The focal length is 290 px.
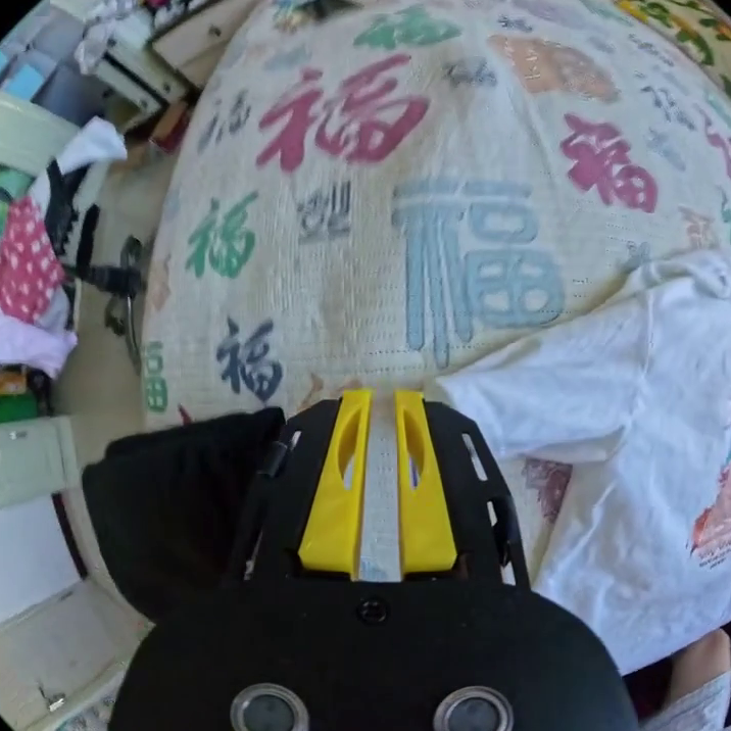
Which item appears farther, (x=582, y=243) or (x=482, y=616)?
(x=582, y=243)

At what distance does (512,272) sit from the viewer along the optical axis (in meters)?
0.227

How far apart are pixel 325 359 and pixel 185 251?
255 millimetres

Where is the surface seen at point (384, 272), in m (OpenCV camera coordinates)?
(0.016, -0.083, 0.249)

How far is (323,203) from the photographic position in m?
0.273

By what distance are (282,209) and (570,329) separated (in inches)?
12.08

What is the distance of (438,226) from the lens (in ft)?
0.778

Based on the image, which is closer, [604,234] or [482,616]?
[482,616]

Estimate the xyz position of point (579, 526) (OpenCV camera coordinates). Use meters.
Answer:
(0.209, 0.154, 0.205)

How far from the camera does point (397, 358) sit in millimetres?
247

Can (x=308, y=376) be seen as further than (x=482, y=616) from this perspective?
Yes

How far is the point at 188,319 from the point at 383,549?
34.4cm

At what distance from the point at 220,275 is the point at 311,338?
0.146m

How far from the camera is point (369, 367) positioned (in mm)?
251

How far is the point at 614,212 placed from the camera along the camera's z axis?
20.3 centimetres

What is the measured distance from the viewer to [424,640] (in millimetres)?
37

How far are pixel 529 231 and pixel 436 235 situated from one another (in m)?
0.088

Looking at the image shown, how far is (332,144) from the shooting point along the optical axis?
276mm

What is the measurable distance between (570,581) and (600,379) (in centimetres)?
21.8

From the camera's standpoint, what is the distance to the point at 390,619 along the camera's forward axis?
0.134ft

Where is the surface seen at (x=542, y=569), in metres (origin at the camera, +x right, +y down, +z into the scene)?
(0.180, 0.205, 0.212)
